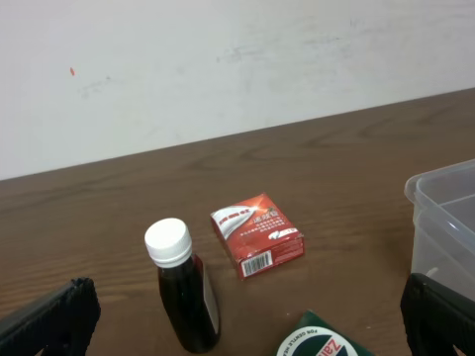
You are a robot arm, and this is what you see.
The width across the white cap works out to 29 mm.
